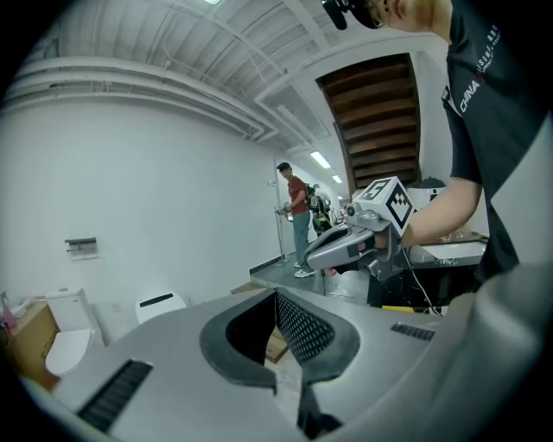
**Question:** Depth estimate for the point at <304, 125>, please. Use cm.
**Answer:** 198.1 cm.

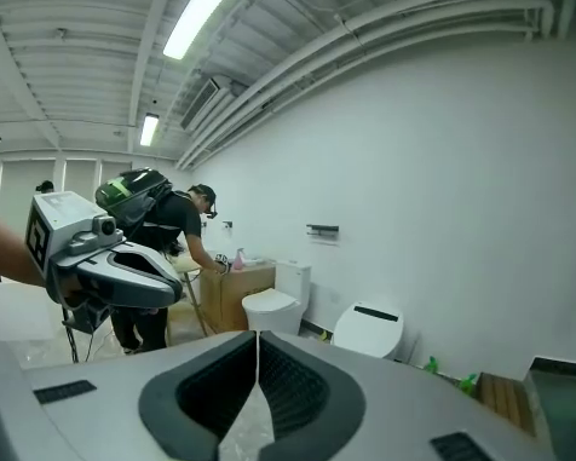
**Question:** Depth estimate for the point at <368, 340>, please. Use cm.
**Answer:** 96.9 cm.

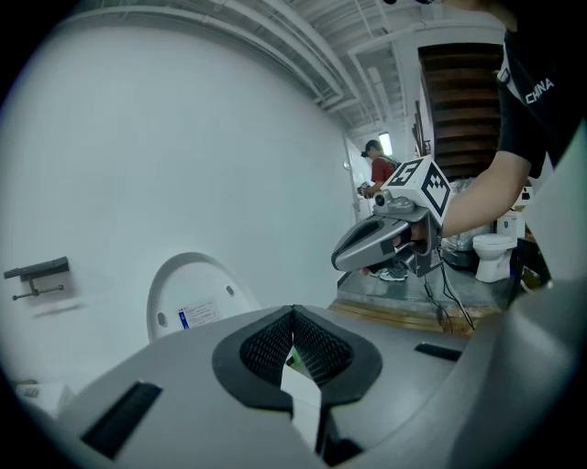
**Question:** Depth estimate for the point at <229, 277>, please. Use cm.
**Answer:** 52.7 cm.

